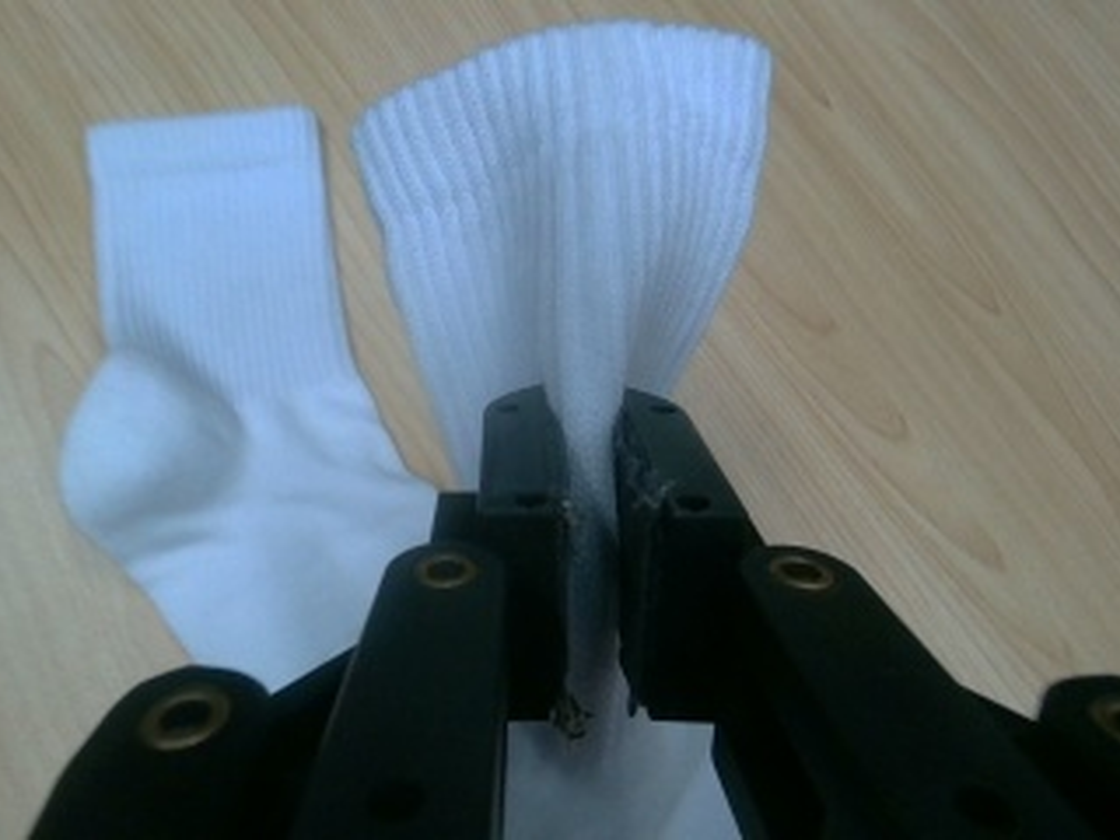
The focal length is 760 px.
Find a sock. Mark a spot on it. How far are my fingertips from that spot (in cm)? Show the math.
Where the fingertips would meet: pixel (562, 463), depth ~ 11.2 cm
Sock: pixel (239, 484), depth ~ 21.7 cm
Forward = object depth - fingertip depth = 21.7 - 11.2 = 10.5 cm
Right of the fingertips ~ -8.4 cm
Down from the fingertips ~ 1.2 cm
Distance = sqrt(forward**2 + right**2 + down**2) = sqrt(10.5**2 + (-8.4)**2 + 1.2**2) = 13.5 cm
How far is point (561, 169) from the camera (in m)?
0.11
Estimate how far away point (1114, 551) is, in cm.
25.4
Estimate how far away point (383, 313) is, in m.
0.24
